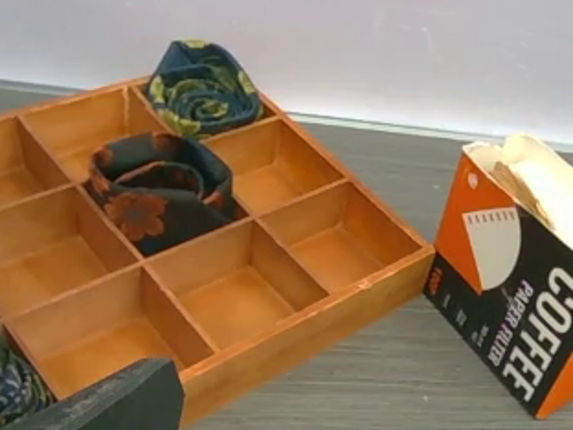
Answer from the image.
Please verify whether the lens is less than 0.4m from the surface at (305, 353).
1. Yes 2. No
2
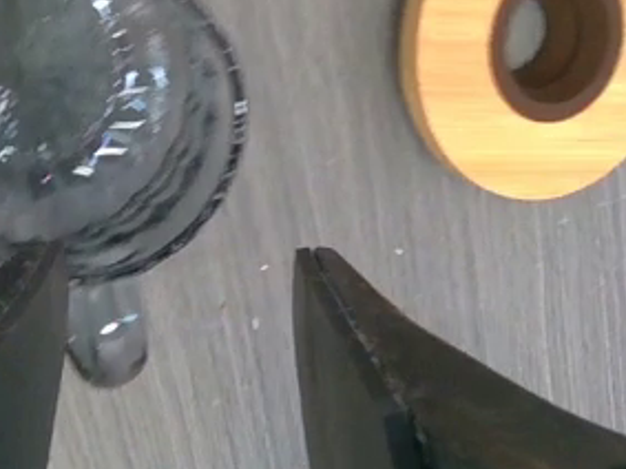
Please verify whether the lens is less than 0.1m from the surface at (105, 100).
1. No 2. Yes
1
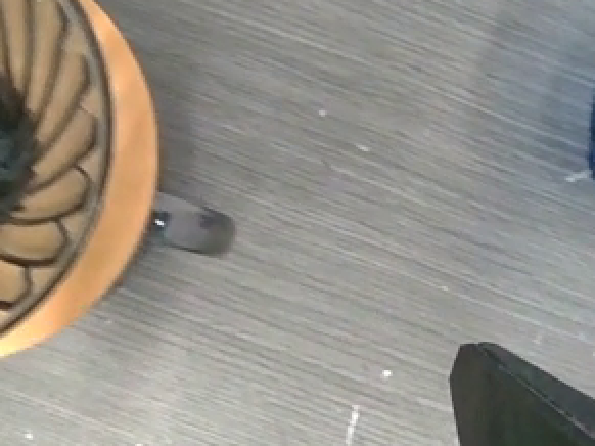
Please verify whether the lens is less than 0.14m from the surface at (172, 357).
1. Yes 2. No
2
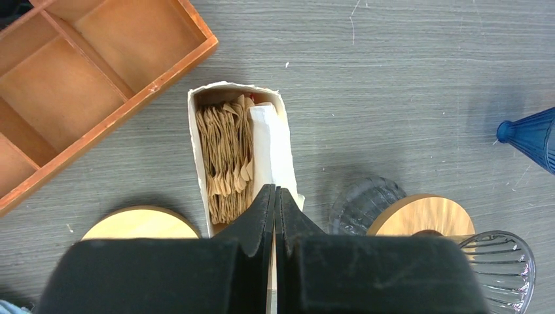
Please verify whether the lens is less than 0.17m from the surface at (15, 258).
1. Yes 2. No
2
